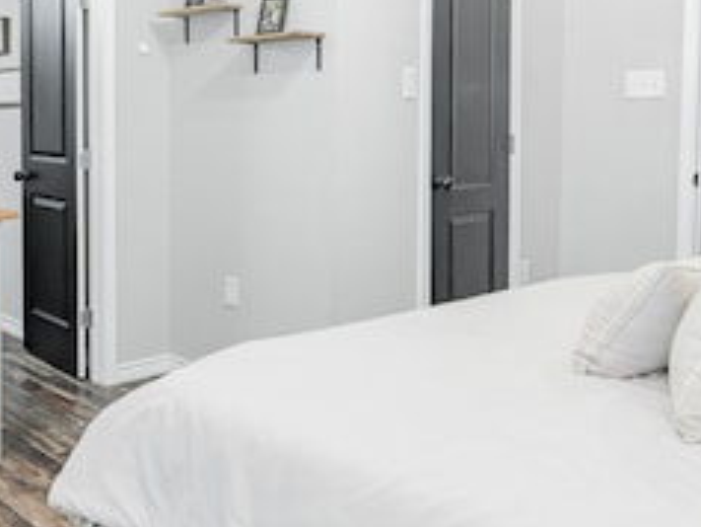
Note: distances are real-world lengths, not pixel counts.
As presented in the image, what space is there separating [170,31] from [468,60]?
141cm

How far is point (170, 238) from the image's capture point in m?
4.24

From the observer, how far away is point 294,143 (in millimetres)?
3713

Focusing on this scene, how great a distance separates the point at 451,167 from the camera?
13.8 ft

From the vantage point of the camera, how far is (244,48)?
3824 mm

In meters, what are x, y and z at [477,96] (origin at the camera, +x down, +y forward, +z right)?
(-0.81, 4.31, 0.57)

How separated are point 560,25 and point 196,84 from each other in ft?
6.31

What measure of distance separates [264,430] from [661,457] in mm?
547

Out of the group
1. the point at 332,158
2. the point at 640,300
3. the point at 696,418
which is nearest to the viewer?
the point at 696,418

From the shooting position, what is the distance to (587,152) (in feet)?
15.5

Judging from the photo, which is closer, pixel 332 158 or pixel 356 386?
pixel 356 386

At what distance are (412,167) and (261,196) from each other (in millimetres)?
678

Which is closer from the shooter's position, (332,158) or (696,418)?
(696,418)

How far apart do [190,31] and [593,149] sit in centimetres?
209

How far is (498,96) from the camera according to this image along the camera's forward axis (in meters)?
4.45

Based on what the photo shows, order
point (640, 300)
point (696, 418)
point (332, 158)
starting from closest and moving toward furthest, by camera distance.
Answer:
point (696, 418), point (640, 300), point (332, 158)

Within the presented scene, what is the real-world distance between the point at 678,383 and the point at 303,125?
2386mm

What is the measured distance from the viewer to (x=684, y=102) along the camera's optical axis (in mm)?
4344

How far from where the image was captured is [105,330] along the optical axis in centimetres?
402

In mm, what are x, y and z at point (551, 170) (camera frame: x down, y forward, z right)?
(-502, 4783, 980)

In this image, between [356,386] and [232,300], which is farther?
[232,300]

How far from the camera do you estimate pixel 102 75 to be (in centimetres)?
383

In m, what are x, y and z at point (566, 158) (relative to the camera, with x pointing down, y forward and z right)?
(-0.56, 4.79, 1.06)
